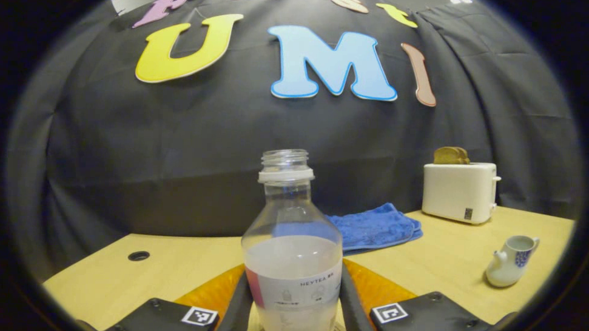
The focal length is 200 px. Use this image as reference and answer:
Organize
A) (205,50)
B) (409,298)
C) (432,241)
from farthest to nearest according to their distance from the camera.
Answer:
(205,50)
(432,241)
(409,298)

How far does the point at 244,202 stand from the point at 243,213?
31 millimetres

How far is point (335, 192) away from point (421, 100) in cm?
50.4

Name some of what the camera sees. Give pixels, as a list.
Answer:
- clear water bottle [292, 257]

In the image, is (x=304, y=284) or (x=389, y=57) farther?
(x=389, y=57)

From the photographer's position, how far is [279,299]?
82mm

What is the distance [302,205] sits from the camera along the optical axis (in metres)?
0.106

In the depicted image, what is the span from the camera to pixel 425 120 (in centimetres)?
55.9

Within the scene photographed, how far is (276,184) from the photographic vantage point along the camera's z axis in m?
0.105

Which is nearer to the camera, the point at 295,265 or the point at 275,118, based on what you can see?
the point at 295,265

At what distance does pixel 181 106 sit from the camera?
1.388 feet

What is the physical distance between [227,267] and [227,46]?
0.638 meters

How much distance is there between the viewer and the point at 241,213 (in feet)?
1.512

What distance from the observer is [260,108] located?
45.8 cm

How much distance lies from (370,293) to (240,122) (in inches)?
17.95

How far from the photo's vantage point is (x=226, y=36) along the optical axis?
44.4 centimetres

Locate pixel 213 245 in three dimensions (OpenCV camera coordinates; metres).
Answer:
(-0.198, 0.221, 0.410)

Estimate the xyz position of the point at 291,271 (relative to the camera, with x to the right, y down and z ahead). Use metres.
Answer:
(-0.001, 0.060, 0.083)
